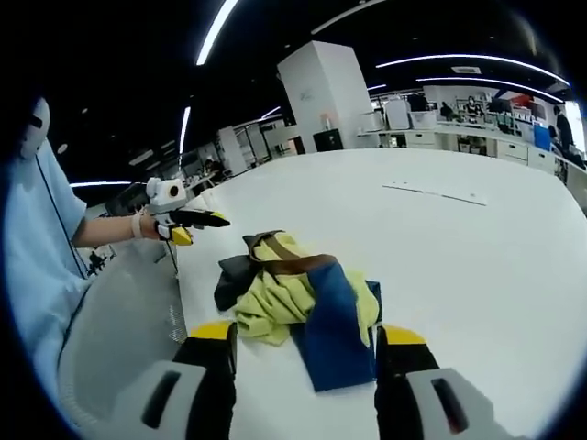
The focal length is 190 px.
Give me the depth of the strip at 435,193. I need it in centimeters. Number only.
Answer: 38.9
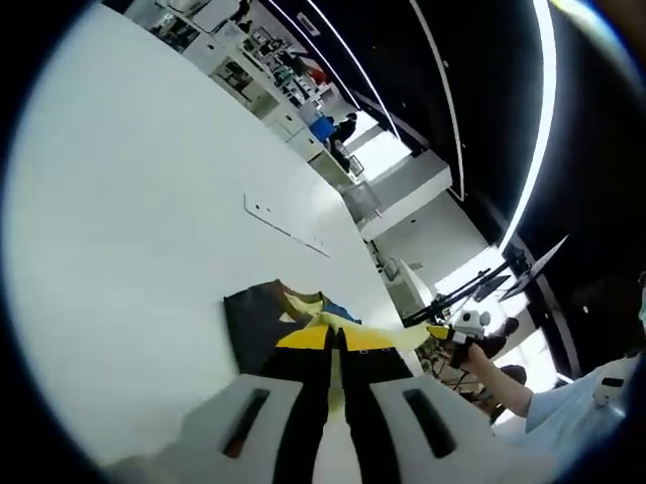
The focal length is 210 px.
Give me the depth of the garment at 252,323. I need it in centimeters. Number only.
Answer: 22.1
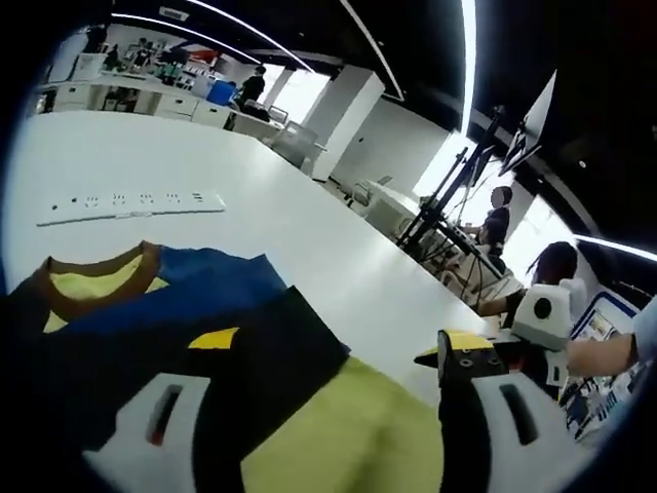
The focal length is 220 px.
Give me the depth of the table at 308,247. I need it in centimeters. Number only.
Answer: 33.0
